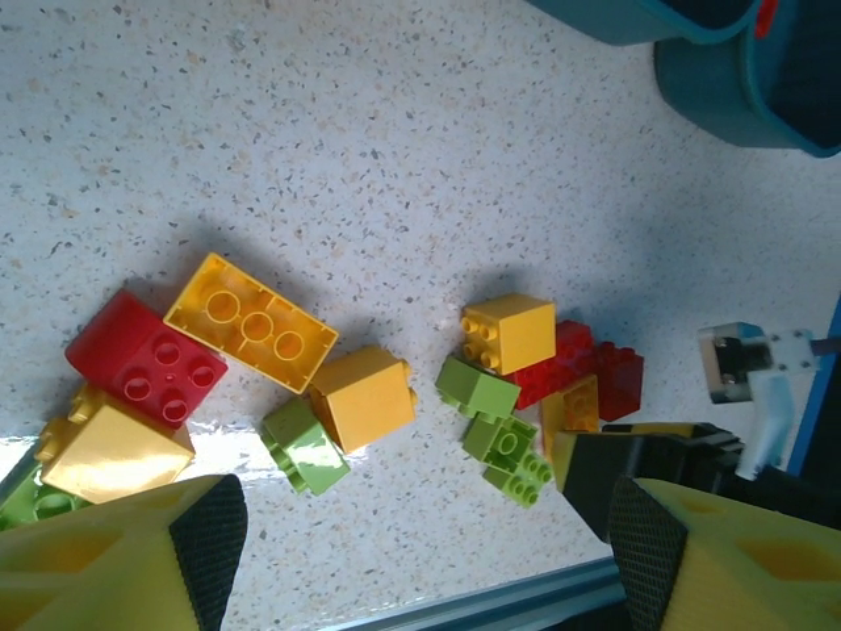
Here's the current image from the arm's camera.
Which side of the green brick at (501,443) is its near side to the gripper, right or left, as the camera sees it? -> left
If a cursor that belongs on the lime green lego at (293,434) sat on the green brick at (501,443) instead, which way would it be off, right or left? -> right
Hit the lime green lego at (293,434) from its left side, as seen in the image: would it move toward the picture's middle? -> yes
